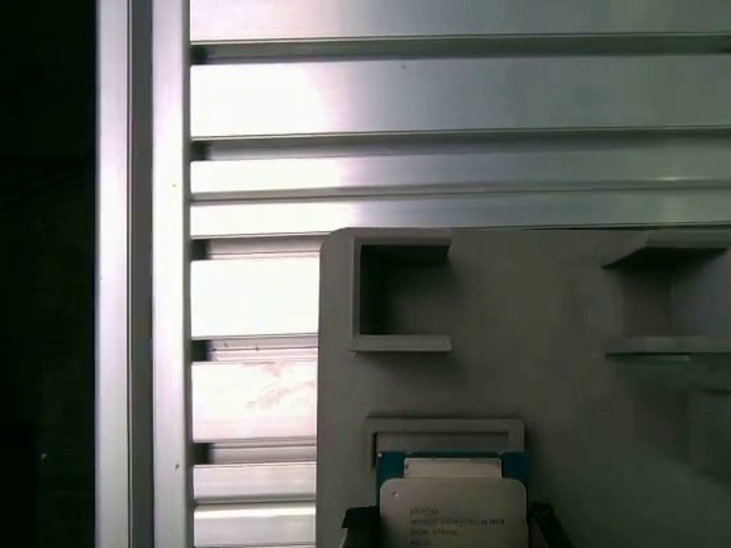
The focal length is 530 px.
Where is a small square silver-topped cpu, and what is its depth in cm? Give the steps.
Position in the image: (453, 531)
Edges: (383, 541), (527, 543)
Apparent span = sqrt((527 - 383)^2 + (543 - 541)^2) = 144 px
True span: about 4.1 cm
Distance from the camera = focal length * true span / apparent span = 530 * 4.1 / 144 = 15.1 cm
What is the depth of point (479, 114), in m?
0.210
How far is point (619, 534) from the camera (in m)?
0.195
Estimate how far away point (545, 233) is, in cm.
20.2
